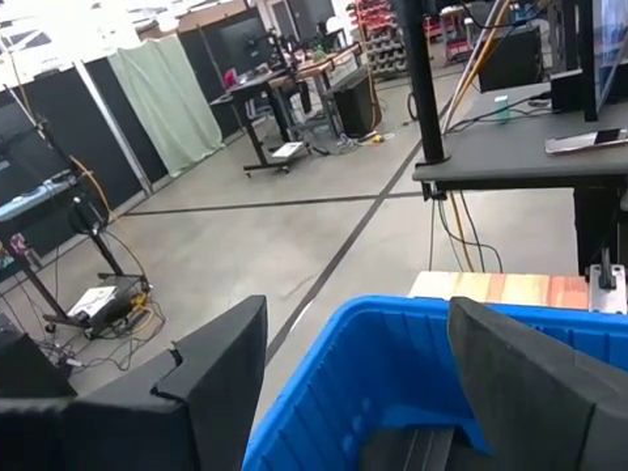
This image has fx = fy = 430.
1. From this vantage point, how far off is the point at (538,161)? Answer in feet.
The camera is 2.9 ft from the point at (538,161).
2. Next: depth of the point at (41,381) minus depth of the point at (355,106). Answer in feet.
Close to -6.5 ft.
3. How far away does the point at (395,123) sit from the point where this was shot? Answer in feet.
15.1 ft, roughly.
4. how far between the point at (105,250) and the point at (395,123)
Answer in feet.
Estimated: 10.2 ft.
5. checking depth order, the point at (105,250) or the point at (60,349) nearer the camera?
Looks like the point at (60,349).
